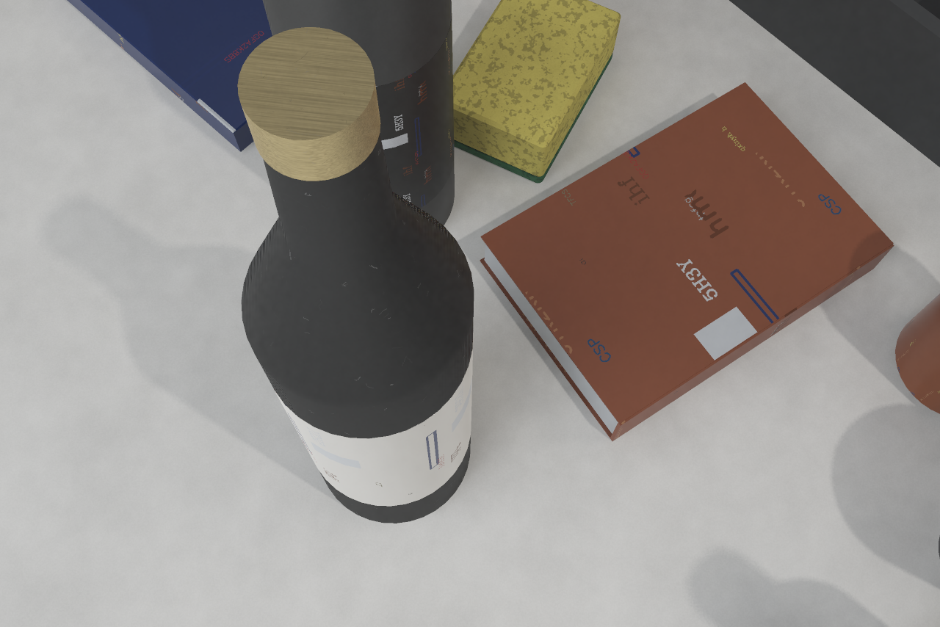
Seen from the camera, the surface at <789, 277> lies at a depth of 50 cm.
Seen from the camera, the sponge at <530, 81> lies at a depth of 53 cm.
Seen from the camera, the bottle at <355, 287> lies at a depth of 27 cm.
Seen from the camera, the surface at <123, 467> lies at a depth of 49 cm.
Seen from the camera, the book at <681, 257> lies at a depth of 50 cm.
